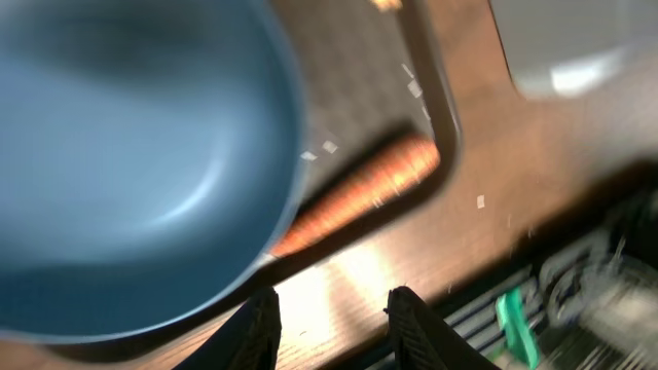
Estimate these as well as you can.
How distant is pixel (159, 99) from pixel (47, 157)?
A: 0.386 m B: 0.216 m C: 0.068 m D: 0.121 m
C: 0.068 m
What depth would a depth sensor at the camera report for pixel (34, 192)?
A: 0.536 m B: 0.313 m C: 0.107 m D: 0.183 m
D: 0.183 m
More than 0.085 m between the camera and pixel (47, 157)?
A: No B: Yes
B: Yes
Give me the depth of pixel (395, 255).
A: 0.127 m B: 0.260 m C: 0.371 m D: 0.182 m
B: 0.260 m
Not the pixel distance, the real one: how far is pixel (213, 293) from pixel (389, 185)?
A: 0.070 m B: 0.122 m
B: 0.122 m
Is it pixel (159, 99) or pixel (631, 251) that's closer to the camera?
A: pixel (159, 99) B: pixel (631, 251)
A: pixel (159, 99)
